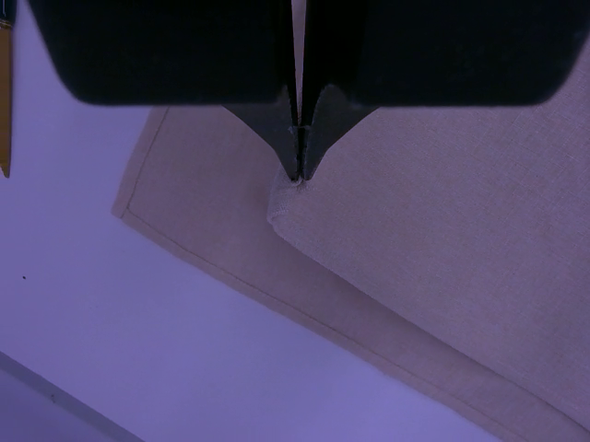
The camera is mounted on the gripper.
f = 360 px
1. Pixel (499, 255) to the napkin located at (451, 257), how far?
About 28 mm
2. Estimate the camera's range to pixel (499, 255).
About 218 mm
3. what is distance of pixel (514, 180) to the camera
About 208 mm
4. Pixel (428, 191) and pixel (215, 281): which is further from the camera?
Pixel (215, 281)
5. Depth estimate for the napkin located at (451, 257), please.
About 222 mm
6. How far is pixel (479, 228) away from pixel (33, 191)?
About 334 mm
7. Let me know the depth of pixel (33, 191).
About 290 mm
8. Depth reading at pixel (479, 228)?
About 216 mm
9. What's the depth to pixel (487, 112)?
About 207 mm
